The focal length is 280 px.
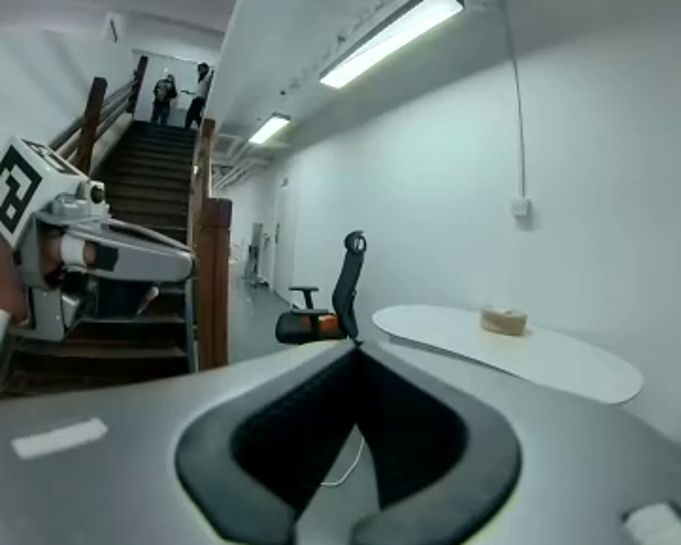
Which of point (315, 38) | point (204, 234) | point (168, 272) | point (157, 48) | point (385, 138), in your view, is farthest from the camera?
point (157, 48)

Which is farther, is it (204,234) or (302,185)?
(302,185)

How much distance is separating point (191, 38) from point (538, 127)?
282.95 inches

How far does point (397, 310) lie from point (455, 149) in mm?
1039

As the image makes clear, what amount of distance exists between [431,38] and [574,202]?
1.560 metres

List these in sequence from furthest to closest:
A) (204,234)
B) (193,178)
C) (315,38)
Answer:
(193,178) > (315,38) > (204,234)

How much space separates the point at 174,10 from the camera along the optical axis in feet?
12.032

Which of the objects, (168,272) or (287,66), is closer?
(168,272)

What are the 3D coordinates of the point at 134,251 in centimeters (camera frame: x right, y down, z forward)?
(-16.3, -1.0, 20.2)

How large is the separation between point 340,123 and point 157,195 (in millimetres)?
2713

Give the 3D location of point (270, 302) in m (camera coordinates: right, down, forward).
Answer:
(-1.072, 0.481, 4.426)

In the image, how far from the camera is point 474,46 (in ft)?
4.248

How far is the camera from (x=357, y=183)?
257.3cm

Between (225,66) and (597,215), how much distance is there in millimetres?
2619

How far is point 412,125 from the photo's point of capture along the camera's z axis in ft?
6.137

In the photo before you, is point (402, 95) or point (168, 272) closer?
point (168, 272)

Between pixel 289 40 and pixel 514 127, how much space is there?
177.5cm

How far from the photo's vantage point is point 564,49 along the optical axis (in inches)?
34.02

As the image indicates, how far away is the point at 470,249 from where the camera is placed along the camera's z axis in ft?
5.114

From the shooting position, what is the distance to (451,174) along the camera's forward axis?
1.613m

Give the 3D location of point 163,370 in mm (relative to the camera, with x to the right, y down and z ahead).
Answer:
(-1170, 696, 1772)

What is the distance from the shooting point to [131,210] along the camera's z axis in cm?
315.4

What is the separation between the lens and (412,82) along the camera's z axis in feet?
5.956
